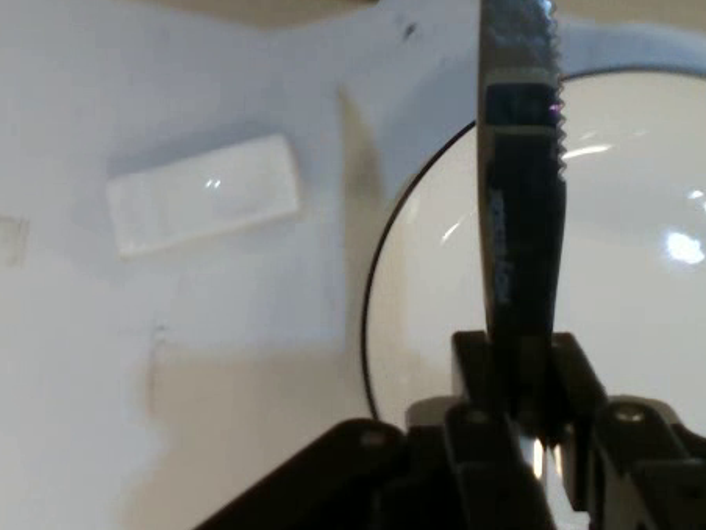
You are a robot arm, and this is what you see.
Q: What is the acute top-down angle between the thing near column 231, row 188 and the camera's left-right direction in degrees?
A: ~14 degrees
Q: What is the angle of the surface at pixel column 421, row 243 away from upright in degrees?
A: ~46 degrees
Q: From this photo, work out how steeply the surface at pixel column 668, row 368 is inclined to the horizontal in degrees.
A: ~2 degrees
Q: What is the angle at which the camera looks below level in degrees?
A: ~82 degrees
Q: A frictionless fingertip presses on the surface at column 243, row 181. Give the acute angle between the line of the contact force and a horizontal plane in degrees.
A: ~87 degrees
